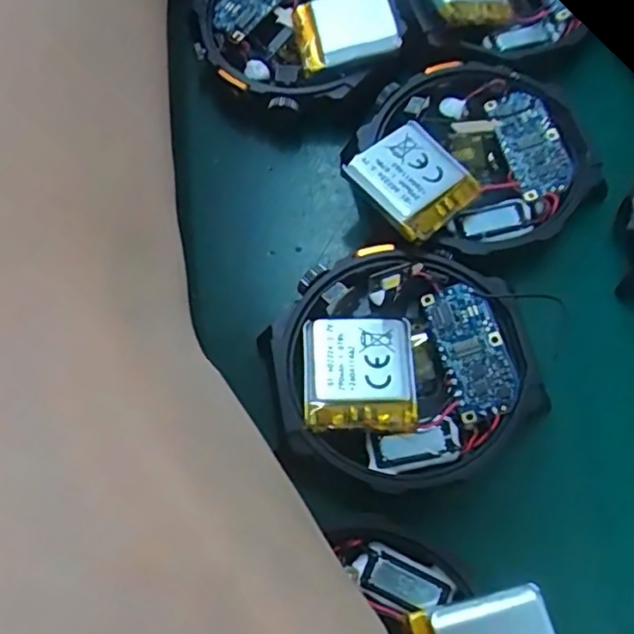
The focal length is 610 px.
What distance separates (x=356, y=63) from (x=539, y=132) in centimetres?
4.5

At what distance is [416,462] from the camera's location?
11.6 cm

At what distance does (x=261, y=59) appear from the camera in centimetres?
15.2

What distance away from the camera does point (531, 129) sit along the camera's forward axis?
13.9 centimetres

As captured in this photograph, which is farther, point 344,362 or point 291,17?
point 291,17

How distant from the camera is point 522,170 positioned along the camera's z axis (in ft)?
0.444

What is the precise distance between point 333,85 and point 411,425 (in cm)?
8.2

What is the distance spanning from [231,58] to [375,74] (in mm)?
37

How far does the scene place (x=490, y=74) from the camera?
0.143 meters

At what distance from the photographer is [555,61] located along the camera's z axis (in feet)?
0.470

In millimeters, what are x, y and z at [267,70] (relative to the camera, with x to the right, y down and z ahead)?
(-12, -61, 150)

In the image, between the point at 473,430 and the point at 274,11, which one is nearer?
the point at 473,430

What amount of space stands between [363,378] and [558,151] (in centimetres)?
6.7

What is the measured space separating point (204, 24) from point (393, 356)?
0.098 meters

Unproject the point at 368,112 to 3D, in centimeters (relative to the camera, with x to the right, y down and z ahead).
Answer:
(1.2, -4.9, 14.6)

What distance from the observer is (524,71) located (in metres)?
0.144

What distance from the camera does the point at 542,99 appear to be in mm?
139

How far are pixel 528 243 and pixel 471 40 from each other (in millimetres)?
54

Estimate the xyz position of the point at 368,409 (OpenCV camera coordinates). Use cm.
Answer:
(1.0, 1.7, 11.6)

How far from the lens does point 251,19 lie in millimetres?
157

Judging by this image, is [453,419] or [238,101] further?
[238,101]
